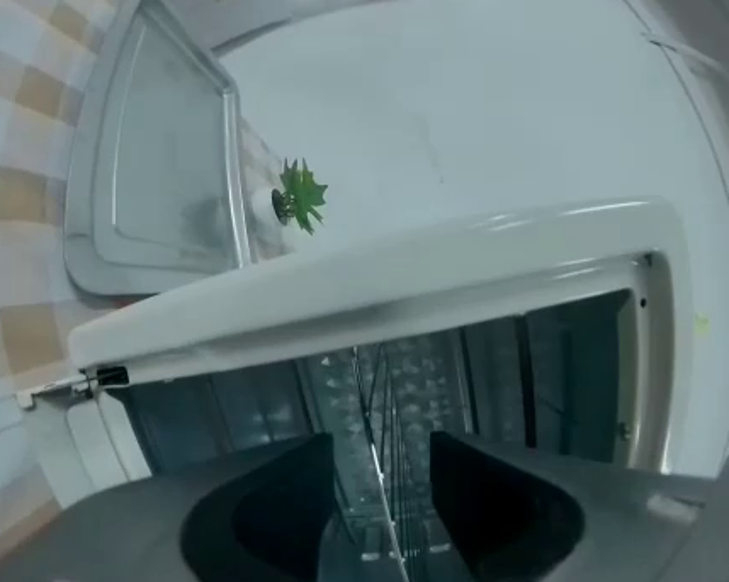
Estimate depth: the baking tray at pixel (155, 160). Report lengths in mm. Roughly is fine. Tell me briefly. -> Approximately 169 mm.
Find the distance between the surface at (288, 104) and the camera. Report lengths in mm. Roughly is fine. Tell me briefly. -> Its depth is about 501 mm.
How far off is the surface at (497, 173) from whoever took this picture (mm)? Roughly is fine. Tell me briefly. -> Looks like 451 mm.
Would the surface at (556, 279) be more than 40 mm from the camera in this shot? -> yes
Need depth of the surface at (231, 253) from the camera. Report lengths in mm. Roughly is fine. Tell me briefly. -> Somewhere near 269 mm.
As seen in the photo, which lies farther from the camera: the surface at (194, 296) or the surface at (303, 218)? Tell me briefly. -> The more distant is the surface at (303, 218).
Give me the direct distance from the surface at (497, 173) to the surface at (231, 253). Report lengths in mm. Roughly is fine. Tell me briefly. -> Straight line: 486 mm.
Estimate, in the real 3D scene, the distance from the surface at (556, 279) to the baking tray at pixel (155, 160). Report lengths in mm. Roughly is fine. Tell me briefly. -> Looks like 271 mm.
